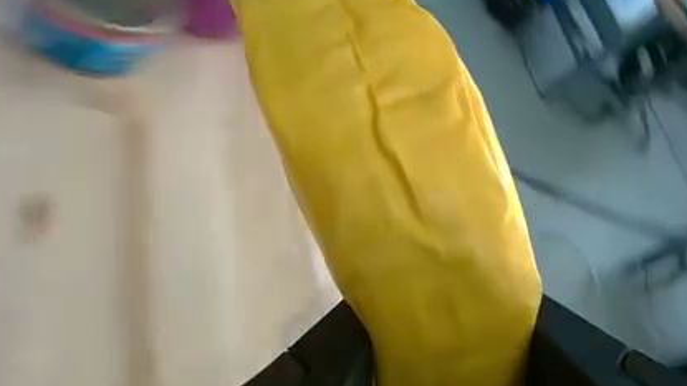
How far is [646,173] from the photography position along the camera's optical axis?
3.707 metres

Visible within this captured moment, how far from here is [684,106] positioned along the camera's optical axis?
3.398 meters

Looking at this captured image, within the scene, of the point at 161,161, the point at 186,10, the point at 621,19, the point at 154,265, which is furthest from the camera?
the point at 621,19

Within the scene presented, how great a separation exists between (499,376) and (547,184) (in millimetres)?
2736

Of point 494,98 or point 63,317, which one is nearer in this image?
point 63,317

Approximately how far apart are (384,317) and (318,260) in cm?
25.9

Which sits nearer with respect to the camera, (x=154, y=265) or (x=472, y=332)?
(x=472, y=332)

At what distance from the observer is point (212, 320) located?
27.6 centimetres

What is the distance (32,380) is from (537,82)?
3.430m

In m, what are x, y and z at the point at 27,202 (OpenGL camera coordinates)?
(-0.139, -0.005, -0.253)

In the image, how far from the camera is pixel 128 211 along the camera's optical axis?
280mm

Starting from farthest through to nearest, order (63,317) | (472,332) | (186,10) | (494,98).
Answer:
(494,98), (186,10), (63,317), (472,332)

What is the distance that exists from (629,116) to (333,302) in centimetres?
421.4

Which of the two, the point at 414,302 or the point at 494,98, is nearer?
the point at 414,302

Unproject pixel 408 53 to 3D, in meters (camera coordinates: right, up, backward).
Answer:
(0.011, 0.023, -0.090)

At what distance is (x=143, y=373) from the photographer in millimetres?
243

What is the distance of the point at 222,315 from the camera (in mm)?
280

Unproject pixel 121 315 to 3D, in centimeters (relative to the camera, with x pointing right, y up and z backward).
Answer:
(-9.9, -5.5, -25.1)

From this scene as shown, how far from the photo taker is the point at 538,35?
10.990ft

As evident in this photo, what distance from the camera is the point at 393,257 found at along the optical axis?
8.0 cm

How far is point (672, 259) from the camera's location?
259.5cm

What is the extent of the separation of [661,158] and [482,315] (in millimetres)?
4575

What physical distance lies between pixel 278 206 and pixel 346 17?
0.834 feet
